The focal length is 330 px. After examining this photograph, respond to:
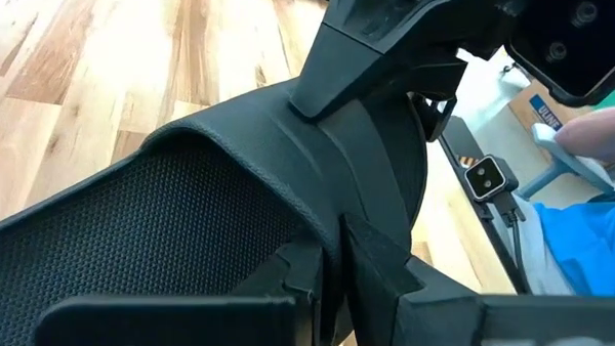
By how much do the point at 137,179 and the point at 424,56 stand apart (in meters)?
0.122

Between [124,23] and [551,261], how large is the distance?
3.014 ft

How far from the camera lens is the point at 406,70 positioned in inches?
5.10

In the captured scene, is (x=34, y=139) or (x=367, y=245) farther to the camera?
(x=34, y=139)

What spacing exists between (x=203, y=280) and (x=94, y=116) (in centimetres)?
23.8

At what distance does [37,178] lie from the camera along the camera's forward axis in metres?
0.241

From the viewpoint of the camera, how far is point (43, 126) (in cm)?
26.5

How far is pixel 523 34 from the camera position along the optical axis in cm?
14.7

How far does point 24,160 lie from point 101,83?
0.340 feet

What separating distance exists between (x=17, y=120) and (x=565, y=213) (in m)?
1.059

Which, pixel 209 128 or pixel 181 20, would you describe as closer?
pixel 209 128

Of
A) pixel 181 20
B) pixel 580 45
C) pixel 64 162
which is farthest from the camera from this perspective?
pixel 181 20

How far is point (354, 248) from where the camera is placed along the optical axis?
8.3cm

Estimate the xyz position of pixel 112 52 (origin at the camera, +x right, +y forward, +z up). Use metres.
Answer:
(-0.204, 0.342, 0.126)

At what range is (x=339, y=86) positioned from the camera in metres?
0.119

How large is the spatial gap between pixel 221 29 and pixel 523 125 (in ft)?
11.909

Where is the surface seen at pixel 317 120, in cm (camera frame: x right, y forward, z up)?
(0.4, 12.7, 2.0)

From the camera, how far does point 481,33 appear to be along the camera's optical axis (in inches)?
5.13

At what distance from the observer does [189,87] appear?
0.357 meters

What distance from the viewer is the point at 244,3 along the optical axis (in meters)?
0.514

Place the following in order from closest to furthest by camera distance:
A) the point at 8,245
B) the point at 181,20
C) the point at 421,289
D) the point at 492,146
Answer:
the point at 421,289 < the point at 8,245 < the point at 181,20 < the point at 492,146

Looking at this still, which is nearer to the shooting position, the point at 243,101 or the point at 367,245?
the point at 367,245

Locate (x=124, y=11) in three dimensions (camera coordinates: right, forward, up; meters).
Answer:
(-0.216, 0.388, 0.191)
